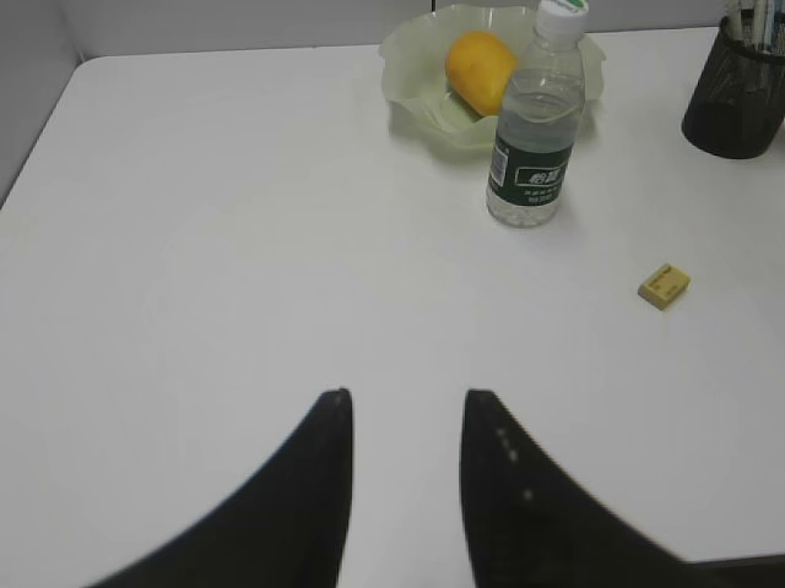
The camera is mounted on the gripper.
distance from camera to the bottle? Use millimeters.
412 millimetres
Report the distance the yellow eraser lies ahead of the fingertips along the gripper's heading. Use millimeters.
308 millimetres
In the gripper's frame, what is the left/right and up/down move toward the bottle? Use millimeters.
98 millimetres right, 37 millimetres up
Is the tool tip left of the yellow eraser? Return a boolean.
True
